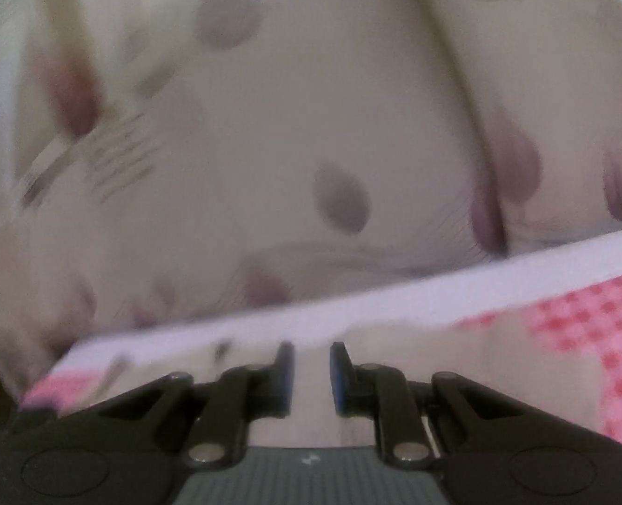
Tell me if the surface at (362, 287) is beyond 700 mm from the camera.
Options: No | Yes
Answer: No
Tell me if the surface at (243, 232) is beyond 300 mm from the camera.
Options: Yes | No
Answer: Yes
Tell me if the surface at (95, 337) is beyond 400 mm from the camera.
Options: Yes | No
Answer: Yes
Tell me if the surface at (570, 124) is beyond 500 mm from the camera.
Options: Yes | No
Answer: No
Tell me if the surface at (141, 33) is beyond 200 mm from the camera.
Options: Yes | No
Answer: Yes
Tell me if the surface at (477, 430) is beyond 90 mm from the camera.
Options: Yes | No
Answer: No
